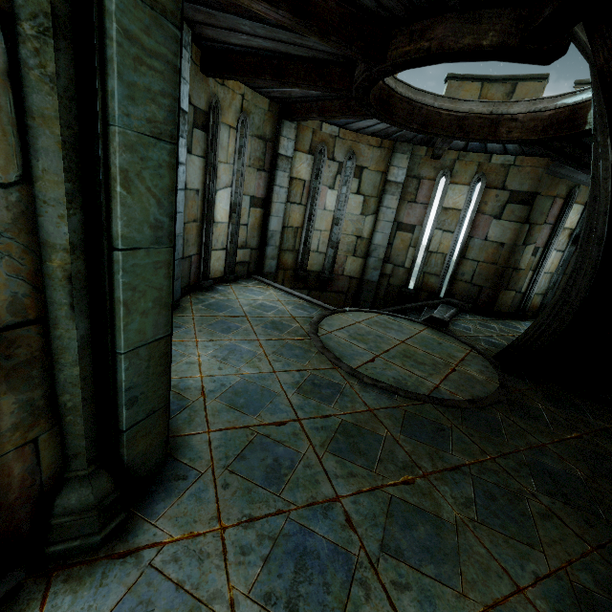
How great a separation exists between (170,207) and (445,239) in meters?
8.71

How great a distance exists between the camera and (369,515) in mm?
2418

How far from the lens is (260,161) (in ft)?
23.6

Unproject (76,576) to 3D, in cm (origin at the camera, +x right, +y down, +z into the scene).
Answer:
(-132, 155, 176)

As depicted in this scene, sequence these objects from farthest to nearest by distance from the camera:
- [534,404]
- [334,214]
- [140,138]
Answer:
[334,214] > [534,404] > [140,138]

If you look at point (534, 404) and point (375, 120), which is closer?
point (534, 404)

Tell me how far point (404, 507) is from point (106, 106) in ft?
10.9

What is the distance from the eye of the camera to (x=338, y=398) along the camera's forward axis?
3.81 m

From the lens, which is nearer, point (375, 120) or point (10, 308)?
point (10, 308)

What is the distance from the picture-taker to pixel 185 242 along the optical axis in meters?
5.73

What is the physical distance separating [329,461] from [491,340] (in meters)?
5.63

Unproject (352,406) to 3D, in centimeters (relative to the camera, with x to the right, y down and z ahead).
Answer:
(56, 122, 370)

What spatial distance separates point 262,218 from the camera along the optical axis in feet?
25.7

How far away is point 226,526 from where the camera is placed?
216cm

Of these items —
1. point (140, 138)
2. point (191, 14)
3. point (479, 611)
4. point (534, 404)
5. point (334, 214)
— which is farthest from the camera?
point (334, 214)

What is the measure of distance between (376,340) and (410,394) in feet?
5.49

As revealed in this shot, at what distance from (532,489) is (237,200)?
694 cm

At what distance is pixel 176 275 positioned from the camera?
5250mm

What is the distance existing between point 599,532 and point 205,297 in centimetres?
622

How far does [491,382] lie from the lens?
4926 mm

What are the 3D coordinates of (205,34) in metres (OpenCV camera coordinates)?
(-1.43, -3.84, 4.34)

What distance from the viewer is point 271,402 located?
11.5ft

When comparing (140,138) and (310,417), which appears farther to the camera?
(310,417)
